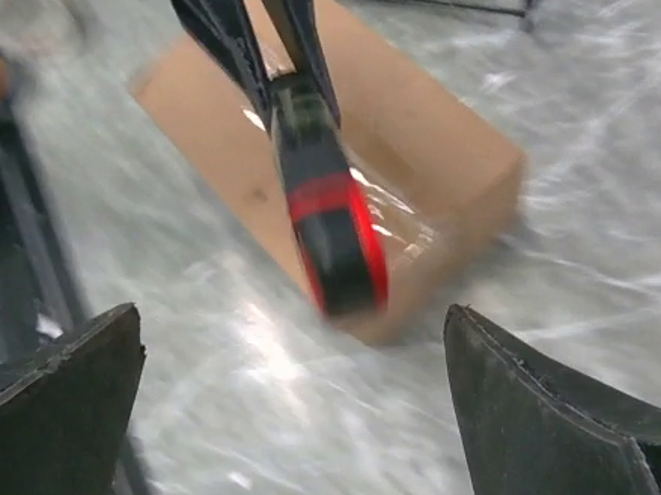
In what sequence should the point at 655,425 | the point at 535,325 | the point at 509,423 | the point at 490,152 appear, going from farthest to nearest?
1. the point at 535,325
2. the point at 490,152
3. the point at 509,423
4. the point at 655,425

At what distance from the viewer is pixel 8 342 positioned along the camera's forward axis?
0.558m

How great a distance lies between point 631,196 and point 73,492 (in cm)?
43.8

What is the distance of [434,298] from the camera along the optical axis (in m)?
0.461

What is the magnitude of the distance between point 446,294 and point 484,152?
12.9 centimetres

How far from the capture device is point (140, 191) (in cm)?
56.8

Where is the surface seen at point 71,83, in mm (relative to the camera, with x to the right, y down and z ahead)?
(-284, -180, 636)

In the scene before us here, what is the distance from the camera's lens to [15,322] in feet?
1.848

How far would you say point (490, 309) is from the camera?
0.447 meters

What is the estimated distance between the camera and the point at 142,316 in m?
0.529

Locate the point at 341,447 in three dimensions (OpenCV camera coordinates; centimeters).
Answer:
(0.8, 15.2, 44.9)

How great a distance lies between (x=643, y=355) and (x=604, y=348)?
25 mm

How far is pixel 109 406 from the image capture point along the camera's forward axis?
0.123 metres

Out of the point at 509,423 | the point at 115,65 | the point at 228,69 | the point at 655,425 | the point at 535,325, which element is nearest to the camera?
the point at 655,425

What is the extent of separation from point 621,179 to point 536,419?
40.4 centimetres

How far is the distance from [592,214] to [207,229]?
0.321 metres

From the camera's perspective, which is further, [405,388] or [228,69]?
[405,388]

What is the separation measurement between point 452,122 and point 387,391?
0.205 meters

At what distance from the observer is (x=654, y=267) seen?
42.4 cm

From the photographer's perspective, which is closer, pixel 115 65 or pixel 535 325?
pixel 535 325

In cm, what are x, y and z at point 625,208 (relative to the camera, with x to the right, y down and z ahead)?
(21.7, -2.9, 44.1)

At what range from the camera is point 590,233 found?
443 mm

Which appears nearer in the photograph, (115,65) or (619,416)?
(619,416)
